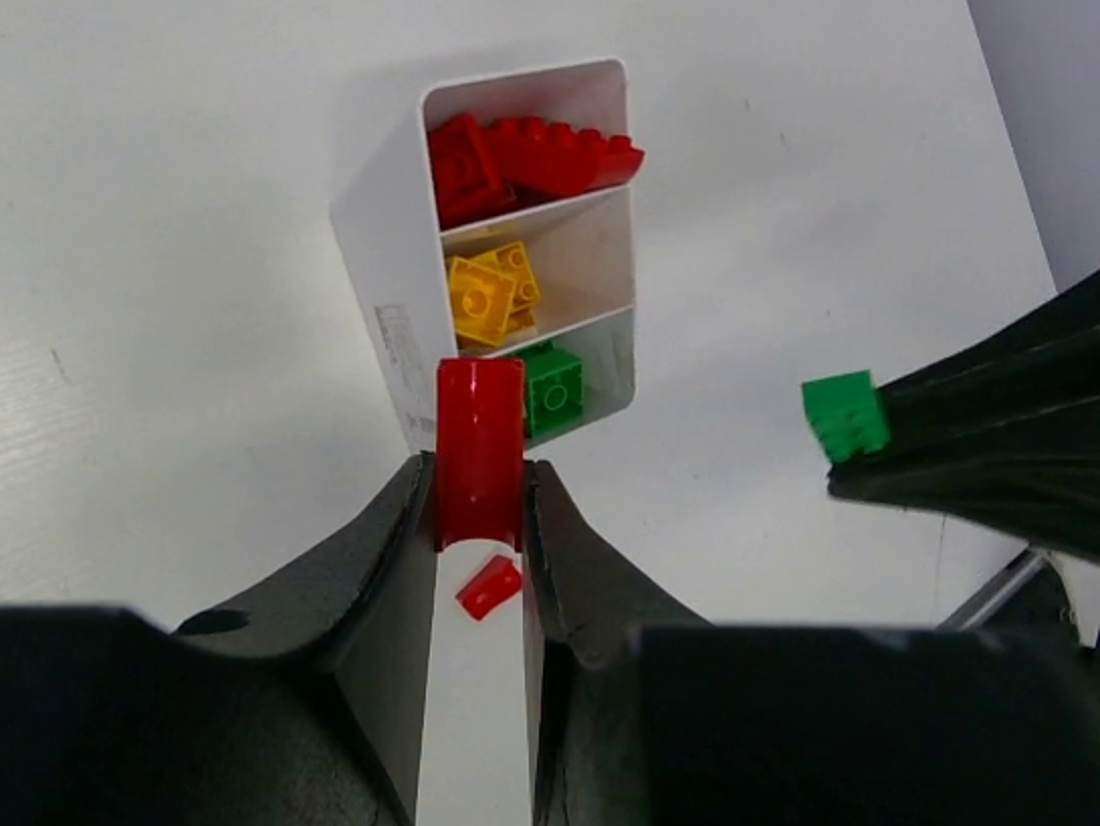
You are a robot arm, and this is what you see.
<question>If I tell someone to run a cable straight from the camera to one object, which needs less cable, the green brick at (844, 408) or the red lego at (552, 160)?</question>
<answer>the green brick</answer>
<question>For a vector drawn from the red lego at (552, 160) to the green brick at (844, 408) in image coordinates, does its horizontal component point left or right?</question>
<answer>right</answer>
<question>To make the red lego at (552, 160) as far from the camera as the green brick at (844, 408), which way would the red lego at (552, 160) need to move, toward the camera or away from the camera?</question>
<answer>toward the camera</answer>
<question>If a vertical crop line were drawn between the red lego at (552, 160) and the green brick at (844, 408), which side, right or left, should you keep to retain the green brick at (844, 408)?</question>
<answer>right</answer>
